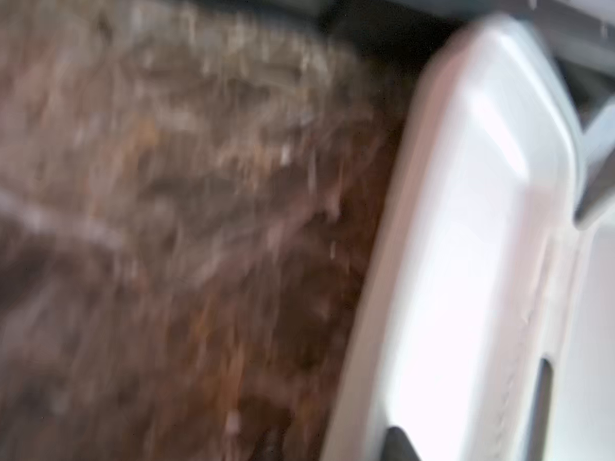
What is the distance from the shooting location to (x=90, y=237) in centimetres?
8.3

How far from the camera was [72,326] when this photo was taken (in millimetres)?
81

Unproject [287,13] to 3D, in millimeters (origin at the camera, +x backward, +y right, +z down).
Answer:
(-97, -5, -55)

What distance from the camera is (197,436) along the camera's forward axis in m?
0.088

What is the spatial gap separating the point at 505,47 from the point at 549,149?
0.038m

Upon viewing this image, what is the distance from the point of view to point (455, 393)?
101 millimetres

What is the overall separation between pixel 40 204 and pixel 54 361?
0.033 m

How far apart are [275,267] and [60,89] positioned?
0.062 metres

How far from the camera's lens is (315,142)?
0.101 meters

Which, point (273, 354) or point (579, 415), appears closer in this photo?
point (273, 354)

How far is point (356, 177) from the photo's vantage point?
10.5cm

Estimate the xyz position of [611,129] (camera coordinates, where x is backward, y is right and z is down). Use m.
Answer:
(-0.141, 0.129, -0.040)

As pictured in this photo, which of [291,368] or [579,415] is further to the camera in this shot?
[579,415]

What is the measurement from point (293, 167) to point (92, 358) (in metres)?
0.065

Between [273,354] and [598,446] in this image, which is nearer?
[273,354]

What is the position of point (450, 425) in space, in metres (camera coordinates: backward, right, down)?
(-0.099, 0.043, 0.055)

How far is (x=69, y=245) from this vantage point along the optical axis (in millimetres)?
82

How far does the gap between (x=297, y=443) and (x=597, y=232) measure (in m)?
0.134

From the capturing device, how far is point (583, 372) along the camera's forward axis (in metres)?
0.124

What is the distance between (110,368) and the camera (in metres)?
0.082
